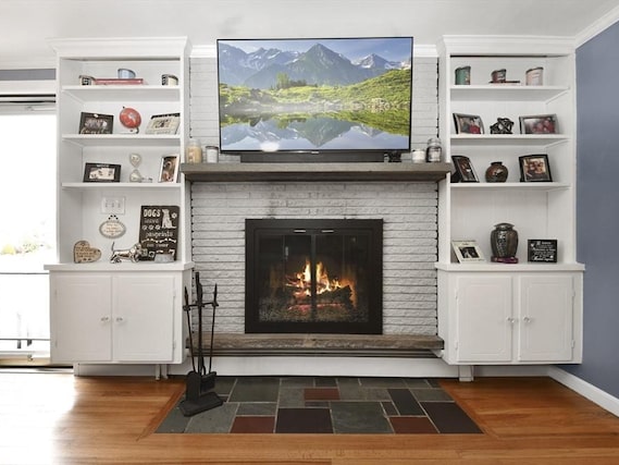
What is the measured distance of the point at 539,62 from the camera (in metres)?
3.19

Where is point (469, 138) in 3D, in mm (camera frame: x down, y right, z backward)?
(-674, 1152, -2988)

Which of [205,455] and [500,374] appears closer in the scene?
[205,455]

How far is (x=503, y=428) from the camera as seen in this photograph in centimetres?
235

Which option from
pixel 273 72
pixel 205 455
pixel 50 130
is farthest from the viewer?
pixel 50 130

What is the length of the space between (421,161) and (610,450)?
6.41 ft

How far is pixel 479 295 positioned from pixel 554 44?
1.87 metres

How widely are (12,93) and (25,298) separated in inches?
66.4

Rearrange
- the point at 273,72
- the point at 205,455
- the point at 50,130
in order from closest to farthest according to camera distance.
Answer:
1. the point at 205,455
2. the point at 273,72
3. the point at 50,130

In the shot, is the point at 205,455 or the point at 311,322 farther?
the point at 311,322

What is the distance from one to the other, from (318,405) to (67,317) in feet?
6.07

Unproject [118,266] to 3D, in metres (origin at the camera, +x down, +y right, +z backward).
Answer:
(0.24, -1.35, -2.89)

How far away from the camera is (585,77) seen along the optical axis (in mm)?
2849

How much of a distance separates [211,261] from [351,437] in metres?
1.64

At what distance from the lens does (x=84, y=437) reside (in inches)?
87.9

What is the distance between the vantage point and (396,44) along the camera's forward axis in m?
2.82

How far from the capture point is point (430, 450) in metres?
2.11

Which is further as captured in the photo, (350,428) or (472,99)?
(472,99)

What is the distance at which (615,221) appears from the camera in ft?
8.41

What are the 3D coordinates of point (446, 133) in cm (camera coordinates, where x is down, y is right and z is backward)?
(-71, 98, -296)

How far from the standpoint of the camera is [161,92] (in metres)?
3.04

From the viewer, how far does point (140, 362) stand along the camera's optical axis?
115 inches

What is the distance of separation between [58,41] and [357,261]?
2719mm
